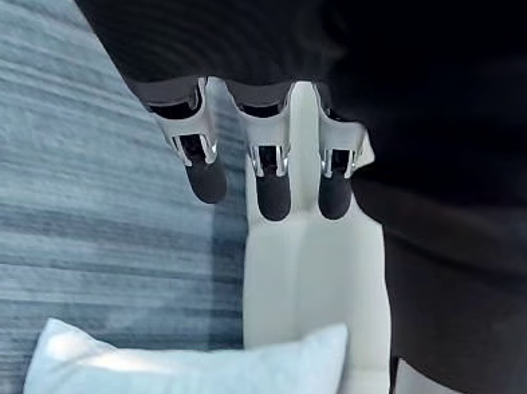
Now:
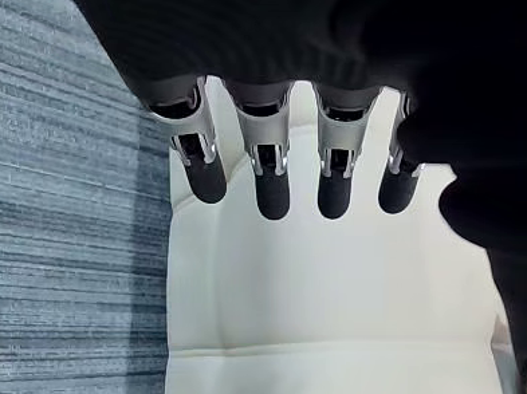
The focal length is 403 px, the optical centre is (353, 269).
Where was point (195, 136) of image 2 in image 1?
on the gripper
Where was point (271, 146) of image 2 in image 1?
on the gripper
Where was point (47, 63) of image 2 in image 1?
hidden
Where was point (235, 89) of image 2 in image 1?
on the gripper
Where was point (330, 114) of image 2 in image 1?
on the gripper
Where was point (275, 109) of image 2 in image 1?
on the gripper
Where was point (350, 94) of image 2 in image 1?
on the gripper
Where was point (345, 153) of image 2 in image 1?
on the gripper
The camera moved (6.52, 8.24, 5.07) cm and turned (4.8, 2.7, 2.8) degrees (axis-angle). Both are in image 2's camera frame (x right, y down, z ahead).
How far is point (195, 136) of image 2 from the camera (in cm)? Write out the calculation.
In image 1: it moves with the camera, so can't triangulate
Estimated depth ~ 13.2 cm
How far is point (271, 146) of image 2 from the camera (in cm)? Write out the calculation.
In image 1: it moves with the camera, so can't triangulate
Estimated depth ~ 15.0 cm
